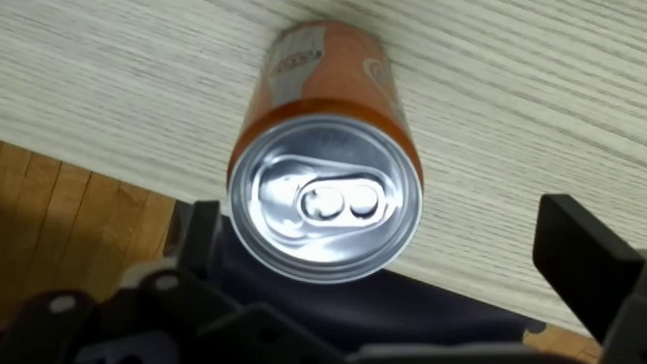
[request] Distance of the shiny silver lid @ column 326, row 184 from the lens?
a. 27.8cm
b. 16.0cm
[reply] b
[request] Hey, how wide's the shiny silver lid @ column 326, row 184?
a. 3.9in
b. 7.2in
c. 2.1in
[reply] c
